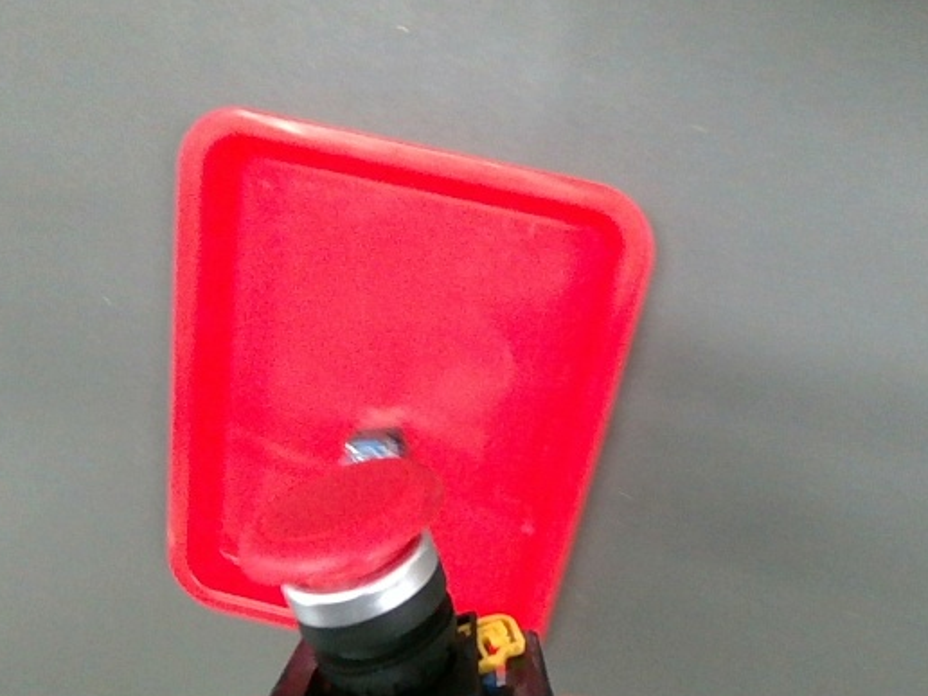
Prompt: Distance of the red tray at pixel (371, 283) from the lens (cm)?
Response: 42.1cm.

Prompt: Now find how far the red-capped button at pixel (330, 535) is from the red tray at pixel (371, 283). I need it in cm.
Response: 31.6cm.

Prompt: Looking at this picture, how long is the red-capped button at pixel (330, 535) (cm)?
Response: 4.1cm.

